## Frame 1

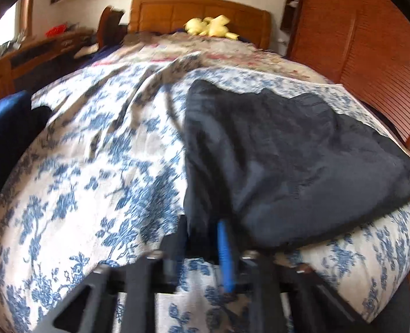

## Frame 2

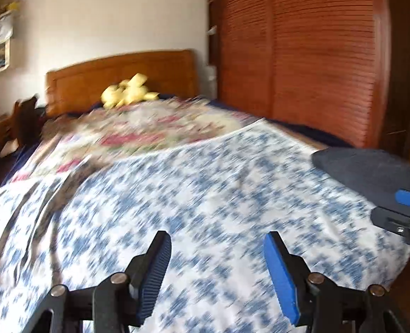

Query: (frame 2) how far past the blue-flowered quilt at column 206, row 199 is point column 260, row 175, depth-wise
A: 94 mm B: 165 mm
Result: A
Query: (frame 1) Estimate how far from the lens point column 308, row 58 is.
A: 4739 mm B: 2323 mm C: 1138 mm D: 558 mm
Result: C
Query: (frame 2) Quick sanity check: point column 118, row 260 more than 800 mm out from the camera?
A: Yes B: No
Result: B
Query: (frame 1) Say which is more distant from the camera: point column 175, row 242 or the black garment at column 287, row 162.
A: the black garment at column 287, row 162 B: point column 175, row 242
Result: A
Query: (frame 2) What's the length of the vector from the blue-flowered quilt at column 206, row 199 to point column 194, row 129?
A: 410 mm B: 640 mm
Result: B
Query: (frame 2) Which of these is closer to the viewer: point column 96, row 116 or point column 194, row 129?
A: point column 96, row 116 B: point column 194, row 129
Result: B
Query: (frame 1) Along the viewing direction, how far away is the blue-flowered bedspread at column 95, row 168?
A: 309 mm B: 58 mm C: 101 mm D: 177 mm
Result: D
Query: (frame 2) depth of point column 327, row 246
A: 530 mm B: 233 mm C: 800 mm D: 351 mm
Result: D
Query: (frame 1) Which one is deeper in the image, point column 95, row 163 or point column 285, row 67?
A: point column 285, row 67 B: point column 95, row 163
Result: A
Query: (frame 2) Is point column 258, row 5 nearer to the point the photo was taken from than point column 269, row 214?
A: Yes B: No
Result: B
